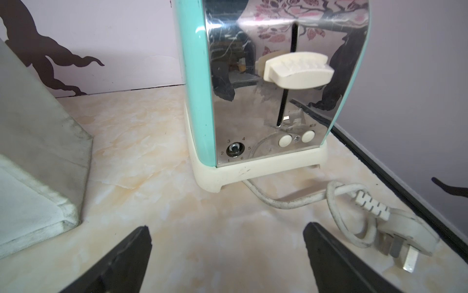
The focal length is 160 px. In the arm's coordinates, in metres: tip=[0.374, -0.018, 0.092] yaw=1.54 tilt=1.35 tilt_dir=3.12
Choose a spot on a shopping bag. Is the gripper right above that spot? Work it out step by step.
Shopping bag: at (38, 152)
Going straight down, the gripper lands at: (230, 279)
Offset right in the image ≈ -0.193 m
Offset up in the image ≈ 0.077 m
Image right, in the arm's axes = (cos(yaw), sin(yaw)) = (cos(1.54), sin(1.54)) = (0.031, 1.000)
Image up, in the arm's axes = (-sin(yaw), cos(yaw)) = (-1.000, 0.031)
Move = offset right × image right + offset up × image up = -0.193 × (0.031, 1.000) + 0.077 × (-1.000, 0.031) = (-0.083, -0.191) m
Target = tip + move = (0.374, -0.018) + (-0.083, -0.191) = (0.291, -0.209) m
Length of the move = √((-0.083)² + (-0.191)²) = 0.208 m
Lined up (within 0.02 m)? 0.208 ≥ 0.02, so no
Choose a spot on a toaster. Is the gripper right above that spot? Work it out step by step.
Toaster: at (253, 102)
Going straight down, the gripper lands at: (230, 279)
Offset right in the image ≈ 0.022 m
Offset up in the image ≈ 0.096 m
Image right, in the arm's axes = (cos(yaw), sin(yaw)) = (cos(1.54), sin(1.54)) = (0.031, 1.000)
Image up, in the arm's axes = (-sin(yaw), cos(yaw)) = (-1.000, 0.031)
Move = offset right × image right + offset up × image up = 0.022 × (0.031, 1.000) + 0.096 × (-1.000, 0.031) = (-0.095, 0.025) m
Target = tip + move = (0.374, -0.018) + (-0.095, 0.025) = (0.279, 0.007) m
Length of the move = √((-0.095)² + 0.025²) = 0.098 m
Lined up (within 0.02 m)? 0.098 ≥ 0.02, so no
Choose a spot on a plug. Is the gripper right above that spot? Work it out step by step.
Plug: at (400, 234)
Going straight down, the gripper lands at: (230, 279)
Offset right in the image ≈ 0.156 m
Offset up in the image ≈ 0.026 m
Image right, in the arm's axes = (cos(yaw), sin(yaw)) = (cos(1.54), sin(1.54)) = (0.031, 1.000)
Image up, in the arm's axes = (-sin(yaw), cos(yaw)) = (-1.000, 0.031)
Move = offset right × image right + offset up × image up = 0.156 × (0.031, 1.000) + 0.026 × (-1.000, 0.031) = (-0.021, 0.157) m
Target = tip + move = (0.374, -0.018) + (-0.021, 0.157) = (0.353, 0.139) m
Length of the move = √((-0.021)² + 0.157²) = 0.158 m
Lined up (within 0.02 m)? 0.158 ≥ 0.02, so no
